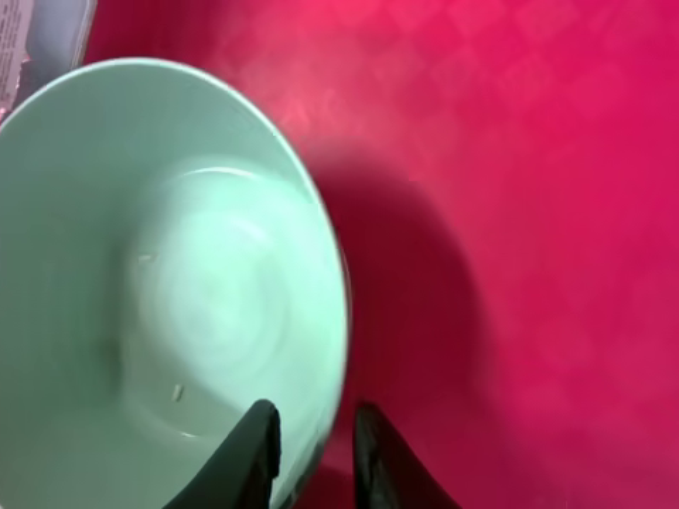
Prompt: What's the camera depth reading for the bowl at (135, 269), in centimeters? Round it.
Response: around 15 cm

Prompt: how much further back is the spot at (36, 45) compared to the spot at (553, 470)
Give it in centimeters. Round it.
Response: around 3 cm

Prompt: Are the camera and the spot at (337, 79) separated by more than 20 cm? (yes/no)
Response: no

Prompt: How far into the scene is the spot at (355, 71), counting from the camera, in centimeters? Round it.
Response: around 14 cm

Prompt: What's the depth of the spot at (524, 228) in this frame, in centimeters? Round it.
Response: around 12 cm

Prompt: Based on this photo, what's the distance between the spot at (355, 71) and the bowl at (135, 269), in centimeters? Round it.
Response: around 10 cm

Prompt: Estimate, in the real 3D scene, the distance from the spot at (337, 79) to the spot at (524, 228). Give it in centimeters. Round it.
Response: around 7 cm

